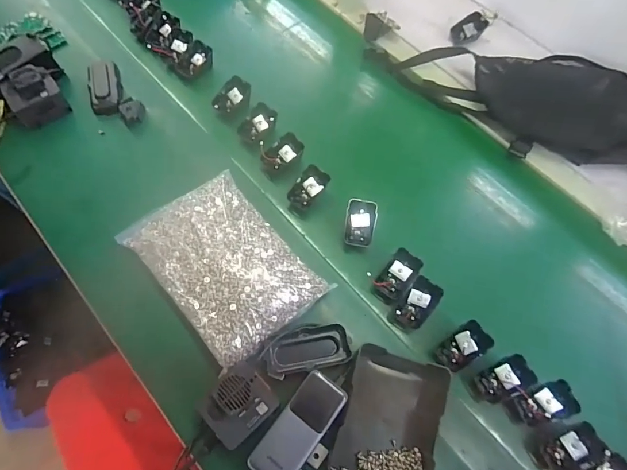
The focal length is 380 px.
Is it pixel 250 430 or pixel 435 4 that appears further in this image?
pixel 435 4

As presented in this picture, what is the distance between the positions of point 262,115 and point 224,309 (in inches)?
13.76

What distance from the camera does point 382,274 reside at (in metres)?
0.56

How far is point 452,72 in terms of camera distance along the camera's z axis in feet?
2.49

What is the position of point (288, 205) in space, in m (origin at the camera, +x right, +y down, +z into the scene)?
(-0.041, -0.045, 0.611)

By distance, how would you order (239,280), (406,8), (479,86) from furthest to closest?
(406,8) > (479,86) > (239,280)

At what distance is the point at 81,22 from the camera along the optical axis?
76.5 centimetres

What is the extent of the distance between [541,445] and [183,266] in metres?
0.51

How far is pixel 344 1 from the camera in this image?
0.81 m

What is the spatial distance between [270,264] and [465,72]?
534 millimetres

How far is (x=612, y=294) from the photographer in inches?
25.45

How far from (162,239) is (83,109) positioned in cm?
30.9

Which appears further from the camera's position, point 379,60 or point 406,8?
point 406,8

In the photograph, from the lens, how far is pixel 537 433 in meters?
0.48

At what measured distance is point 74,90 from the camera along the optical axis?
667mm

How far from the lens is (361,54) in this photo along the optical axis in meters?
0.76

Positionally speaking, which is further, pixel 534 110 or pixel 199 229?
pixel 534 110

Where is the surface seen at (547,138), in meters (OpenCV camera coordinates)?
(0.398, -0.164, 0.683)

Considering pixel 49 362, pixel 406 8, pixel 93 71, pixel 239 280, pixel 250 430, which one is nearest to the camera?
pixel 250 430

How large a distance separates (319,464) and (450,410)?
7.31 inches

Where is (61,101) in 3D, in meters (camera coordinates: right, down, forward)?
(-0.422, -0.223, 0.636)

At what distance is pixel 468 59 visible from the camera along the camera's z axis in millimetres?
739

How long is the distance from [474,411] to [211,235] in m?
0.42
